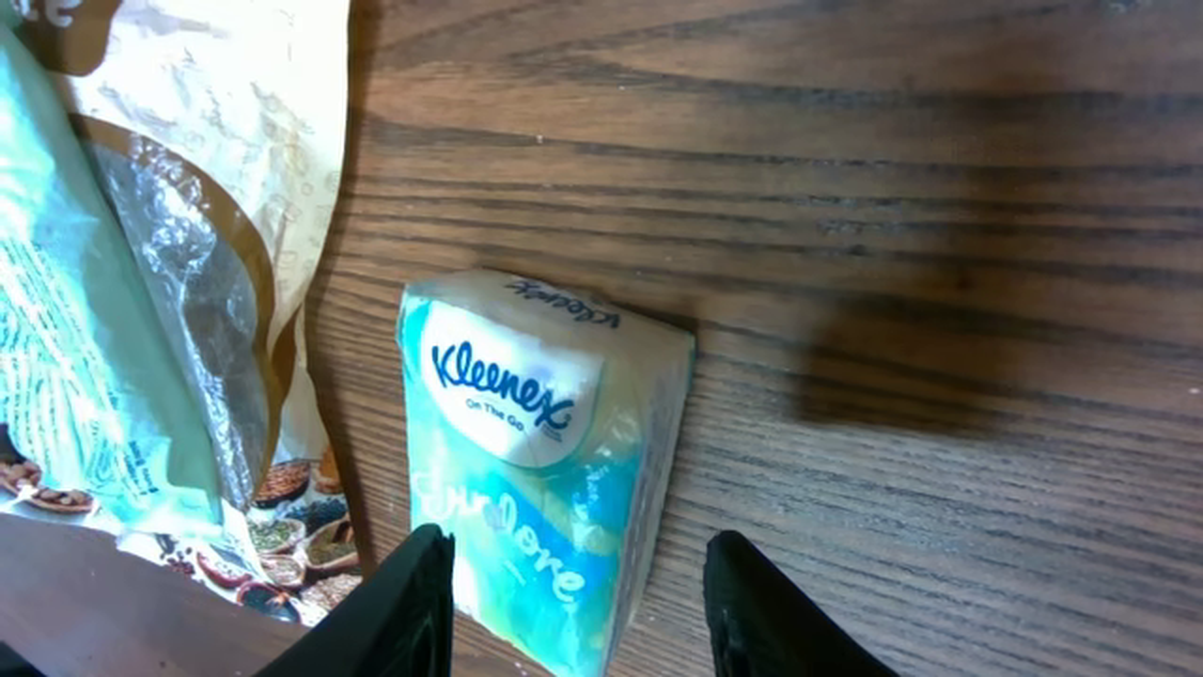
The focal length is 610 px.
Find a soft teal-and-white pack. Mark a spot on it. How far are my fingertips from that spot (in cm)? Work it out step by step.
Where the fingertips would meet: pixel (594, 559), depth ~ 9.5 cm
Soft teal-and-white pack: pixel (546, 375), depth ~ 9.8 cm
Ahead = object depth - fingertip depth = 9.8 - 9.5 = 0.3 cm
Right of the fingertips ~ -0.8 cm
Down from the fingertips ~ -2.8 cm
Total distance = sqrt(ahead**2 + right**2 + down**2) = sqrt(0.3**2 + (-0.8)**2 + (-2.8)**2) = 2.9 cm
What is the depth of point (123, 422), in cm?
14.2
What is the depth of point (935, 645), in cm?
11.3
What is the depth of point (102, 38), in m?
0.117
